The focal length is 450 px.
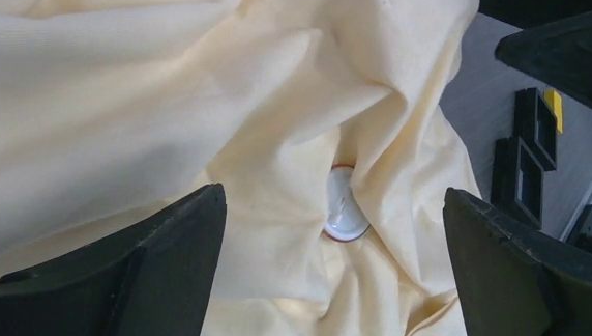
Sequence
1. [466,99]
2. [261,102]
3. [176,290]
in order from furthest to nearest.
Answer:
[466,99] > [261,102] > [176,290]

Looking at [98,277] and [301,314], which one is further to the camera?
[301,314]

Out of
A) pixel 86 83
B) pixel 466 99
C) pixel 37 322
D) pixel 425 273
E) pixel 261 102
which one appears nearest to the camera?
pixel 37 322

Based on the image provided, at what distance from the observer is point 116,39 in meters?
0.136

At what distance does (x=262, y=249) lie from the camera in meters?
0.197

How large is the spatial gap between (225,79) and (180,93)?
0.023 meters

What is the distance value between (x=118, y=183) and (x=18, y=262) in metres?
0.035

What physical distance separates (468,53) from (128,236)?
0.384m

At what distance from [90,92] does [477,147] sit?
1.126 ft

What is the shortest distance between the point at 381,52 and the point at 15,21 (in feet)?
0.452

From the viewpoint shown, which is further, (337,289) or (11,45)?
(337,289)

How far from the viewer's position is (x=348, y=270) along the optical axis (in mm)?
247

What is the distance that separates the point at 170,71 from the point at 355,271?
0.150 m

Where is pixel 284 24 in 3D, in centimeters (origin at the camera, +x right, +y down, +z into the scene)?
(-0.5, -6.7, 20.5)

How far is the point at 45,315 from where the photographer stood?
6.4 cm

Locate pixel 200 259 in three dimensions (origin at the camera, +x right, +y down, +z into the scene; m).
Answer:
(-0.026, 0.025, 0.128)

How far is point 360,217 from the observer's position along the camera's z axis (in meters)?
0.252

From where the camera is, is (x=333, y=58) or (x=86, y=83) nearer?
(x=86, y=83)

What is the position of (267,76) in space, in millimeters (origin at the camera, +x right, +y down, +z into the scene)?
(-12, -40, 193)

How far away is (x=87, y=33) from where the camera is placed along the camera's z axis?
0.420 ft

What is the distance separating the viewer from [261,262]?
0.195m

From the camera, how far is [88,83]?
13.0cm

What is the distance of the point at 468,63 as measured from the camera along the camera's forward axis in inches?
15.81
